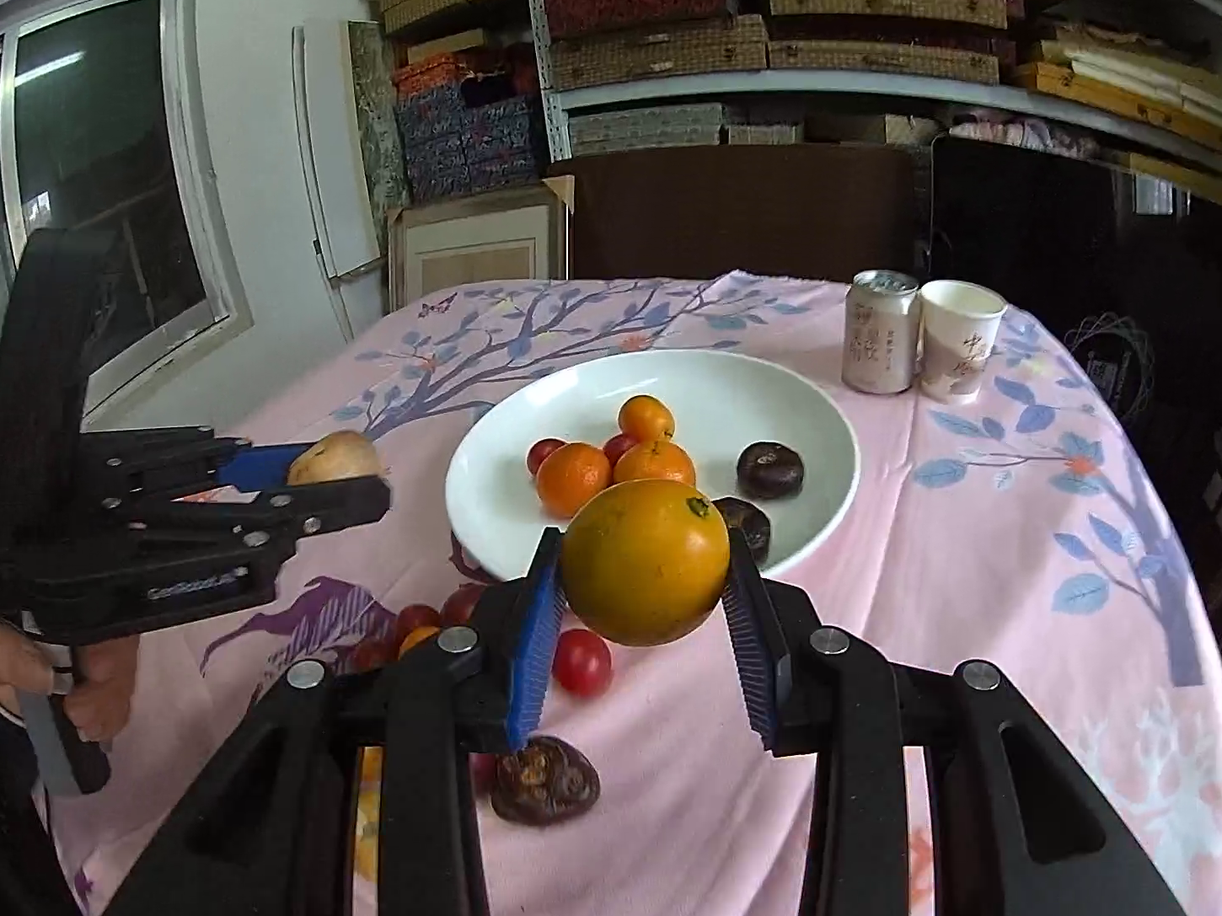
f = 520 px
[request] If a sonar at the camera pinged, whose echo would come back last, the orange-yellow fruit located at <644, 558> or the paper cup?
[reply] the paper cup
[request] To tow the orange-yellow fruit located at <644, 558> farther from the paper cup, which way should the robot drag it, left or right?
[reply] left
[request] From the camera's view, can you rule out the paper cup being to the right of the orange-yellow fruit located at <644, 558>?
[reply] no
